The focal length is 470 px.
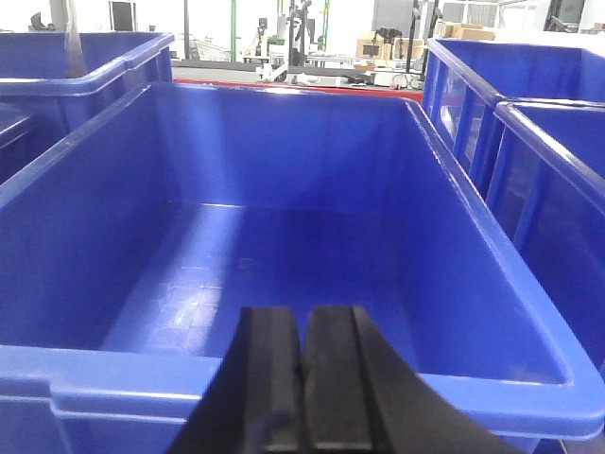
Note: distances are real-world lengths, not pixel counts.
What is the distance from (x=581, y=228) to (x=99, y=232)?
443 millimetres

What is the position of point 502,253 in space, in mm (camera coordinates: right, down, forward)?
(124, 26, 291)

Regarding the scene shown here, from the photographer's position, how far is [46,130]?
507 mm

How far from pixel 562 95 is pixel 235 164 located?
0.733m

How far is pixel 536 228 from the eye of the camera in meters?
0.495

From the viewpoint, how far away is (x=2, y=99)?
1.641 ft

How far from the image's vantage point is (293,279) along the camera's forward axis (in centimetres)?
52.5

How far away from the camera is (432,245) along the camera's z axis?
1.376 ft

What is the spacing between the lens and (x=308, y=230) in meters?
0.620

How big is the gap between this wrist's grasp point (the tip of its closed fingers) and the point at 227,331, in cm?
34.2

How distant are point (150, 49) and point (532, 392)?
0.641 m

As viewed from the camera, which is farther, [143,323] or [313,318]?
[143,323]

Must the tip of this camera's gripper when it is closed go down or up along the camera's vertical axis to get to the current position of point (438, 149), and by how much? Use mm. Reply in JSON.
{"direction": "up", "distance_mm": 89}

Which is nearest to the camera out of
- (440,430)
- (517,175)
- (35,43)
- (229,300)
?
(440,430)

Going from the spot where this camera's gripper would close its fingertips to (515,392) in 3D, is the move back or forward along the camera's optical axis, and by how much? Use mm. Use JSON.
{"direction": "forward", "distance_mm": 80}

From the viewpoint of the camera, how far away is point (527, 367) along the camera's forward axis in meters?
0.242

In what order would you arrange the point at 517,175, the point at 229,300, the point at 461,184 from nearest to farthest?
the point at 461,184, the point at 229,300, the point at 517,175

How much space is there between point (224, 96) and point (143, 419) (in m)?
0.466

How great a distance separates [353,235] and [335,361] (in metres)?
0.526

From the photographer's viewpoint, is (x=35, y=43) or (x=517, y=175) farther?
(x=35, y=43)

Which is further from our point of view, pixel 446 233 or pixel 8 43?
pixel 8 43

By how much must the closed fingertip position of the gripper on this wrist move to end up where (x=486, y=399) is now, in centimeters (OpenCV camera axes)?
(7.7, 4.8, 7.6)

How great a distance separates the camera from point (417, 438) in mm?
74

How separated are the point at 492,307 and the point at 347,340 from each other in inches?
8.48

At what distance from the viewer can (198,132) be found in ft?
2.027

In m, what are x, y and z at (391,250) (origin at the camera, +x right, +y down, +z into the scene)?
(0.112, 0.048, 0.583)

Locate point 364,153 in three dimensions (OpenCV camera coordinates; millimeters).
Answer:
(83, -78, 625)
